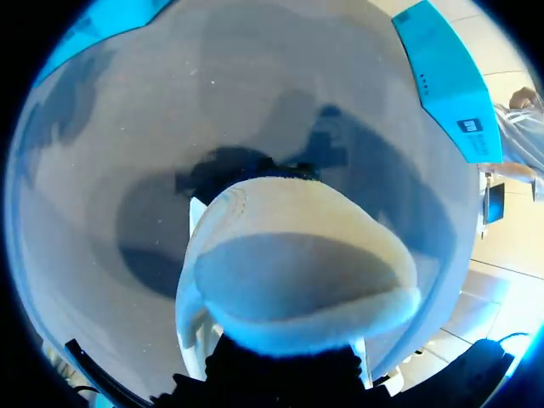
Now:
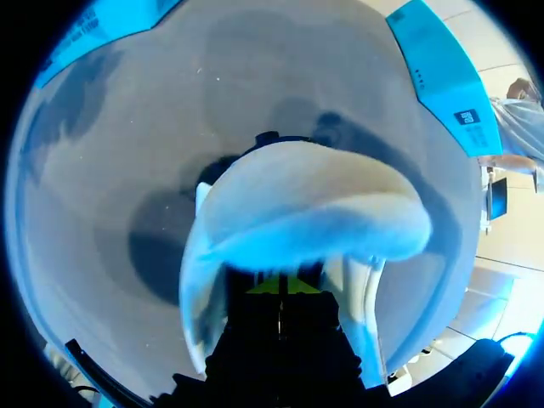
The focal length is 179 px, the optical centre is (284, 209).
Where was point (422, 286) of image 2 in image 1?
[417, 288]
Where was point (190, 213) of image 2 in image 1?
[182, 218]
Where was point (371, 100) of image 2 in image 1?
[374, 100]
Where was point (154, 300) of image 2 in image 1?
[147, 304]
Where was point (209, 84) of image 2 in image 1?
[203, 79]
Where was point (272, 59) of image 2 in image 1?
[271, 53]
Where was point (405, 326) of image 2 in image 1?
[398, 328]
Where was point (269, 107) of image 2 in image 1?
[267, 104]
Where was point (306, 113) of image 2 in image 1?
[306, 112]
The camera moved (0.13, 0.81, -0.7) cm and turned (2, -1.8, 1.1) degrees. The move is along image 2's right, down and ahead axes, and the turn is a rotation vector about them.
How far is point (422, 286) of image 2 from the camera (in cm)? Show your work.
Match in image 1: (417, 288)
Lens distortion: too large to triangulate
Depth by eye: about 22.6 cm
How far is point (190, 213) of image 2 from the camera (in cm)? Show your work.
Match in image 1: (182, 218)
Lens distortion: too large to triangulate
Depth by eye: about 12.0 cm
